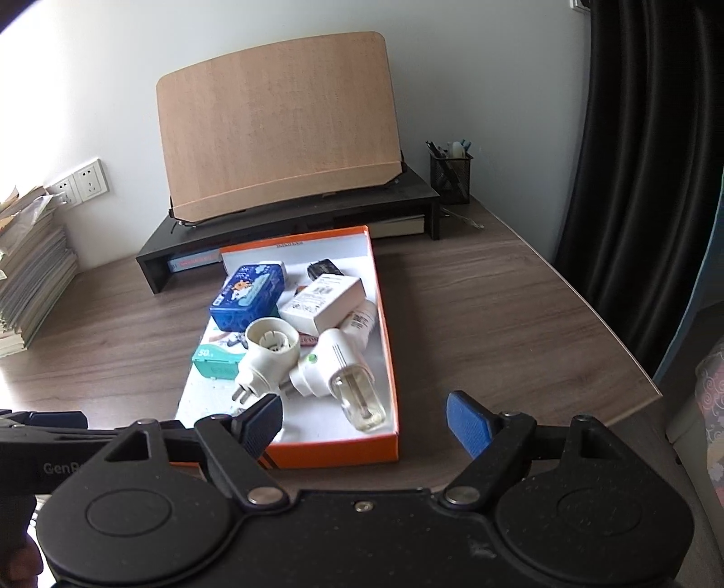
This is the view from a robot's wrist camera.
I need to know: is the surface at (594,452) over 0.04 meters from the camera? yes
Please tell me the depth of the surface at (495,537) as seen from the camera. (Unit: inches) 1.8 inches
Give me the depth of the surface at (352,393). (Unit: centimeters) 28.1 centimeters
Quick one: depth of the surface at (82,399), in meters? 0.324 meters
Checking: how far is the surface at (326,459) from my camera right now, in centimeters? 24.8 centimeters
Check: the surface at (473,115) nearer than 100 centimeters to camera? yes
